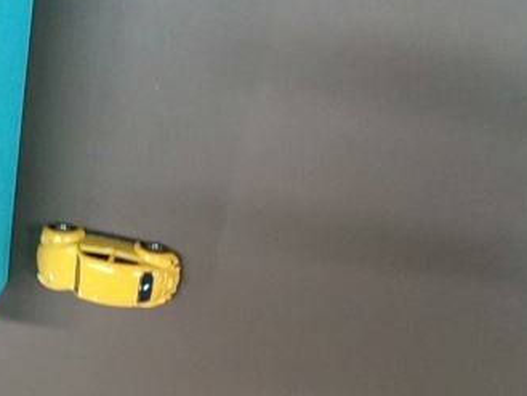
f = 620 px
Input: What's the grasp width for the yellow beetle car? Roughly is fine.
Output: About 2 inches.
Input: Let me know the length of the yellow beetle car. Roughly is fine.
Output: Maybe 4 inches.
